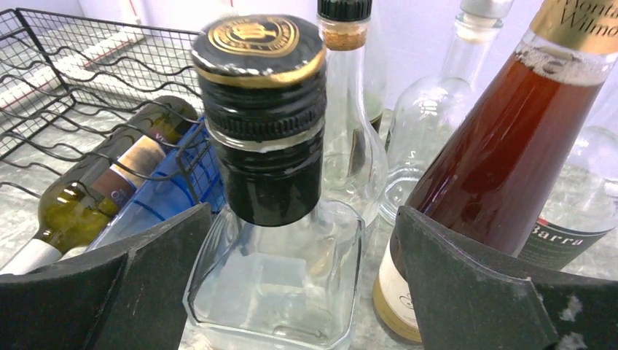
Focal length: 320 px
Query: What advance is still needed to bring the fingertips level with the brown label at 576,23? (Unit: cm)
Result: 2.1
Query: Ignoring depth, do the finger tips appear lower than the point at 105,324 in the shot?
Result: no
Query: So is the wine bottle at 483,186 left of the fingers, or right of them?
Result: right
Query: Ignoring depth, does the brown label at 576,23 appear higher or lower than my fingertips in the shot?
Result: higher
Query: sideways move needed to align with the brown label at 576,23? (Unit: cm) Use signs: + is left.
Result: -9.1
